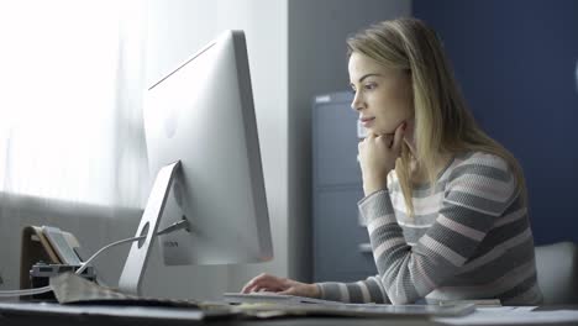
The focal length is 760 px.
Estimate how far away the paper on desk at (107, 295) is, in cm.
77.5
